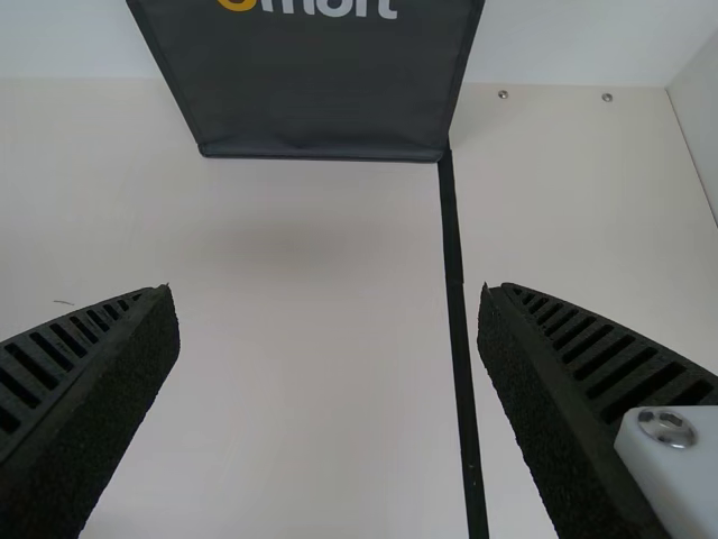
**Question:** What's the difference between how far the spot at (219, 195) is and how far the spot at (267, 413) is from the camera in mm?
**Answer:** 99

**Question:** The spot at (219, 195) and the spot at (101, 377): distance in mm?
**Answer:** 460

**Question:** whats closer to the camera the spot at (558, 202) or the spot at (533, 442)
**Answer:** spot at (533, 442)

